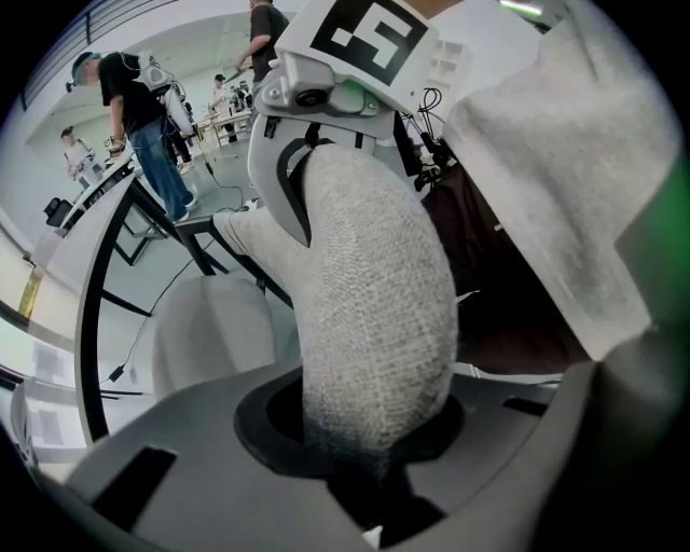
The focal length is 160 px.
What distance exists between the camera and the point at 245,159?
1.75 m
